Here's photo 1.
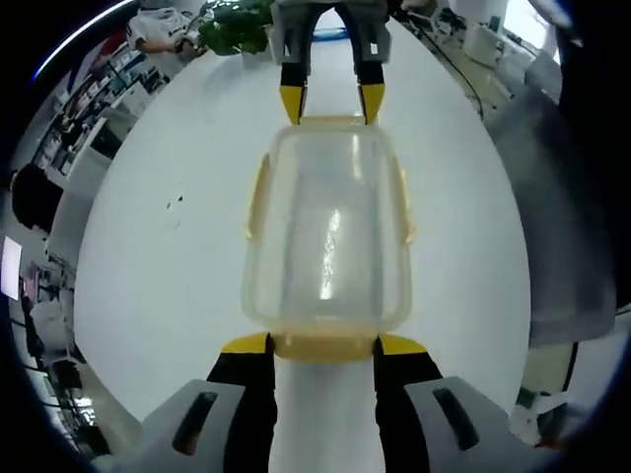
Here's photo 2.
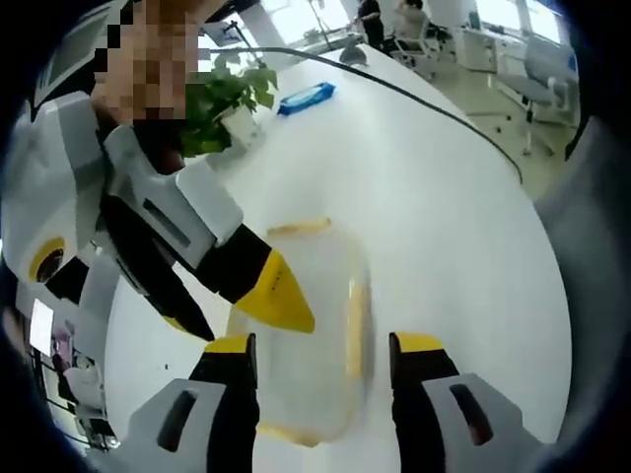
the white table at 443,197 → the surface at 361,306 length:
16.5 centimetres
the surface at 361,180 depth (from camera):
28.8 centimetres
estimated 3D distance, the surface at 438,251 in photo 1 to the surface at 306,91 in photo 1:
23.2 centimetres
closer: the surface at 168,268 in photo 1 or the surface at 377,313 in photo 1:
The surface at 377,313 in photo 1
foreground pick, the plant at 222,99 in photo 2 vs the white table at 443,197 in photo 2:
The white table
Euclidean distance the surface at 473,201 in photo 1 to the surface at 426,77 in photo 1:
36.9 centimetres
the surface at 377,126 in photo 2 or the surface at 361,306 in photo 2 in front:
The surface at 361,306 in photo 2
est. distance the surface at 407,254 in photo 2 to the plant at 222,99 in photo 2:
50.7 centimetres
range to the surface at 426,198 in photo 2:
23.4 centimetres
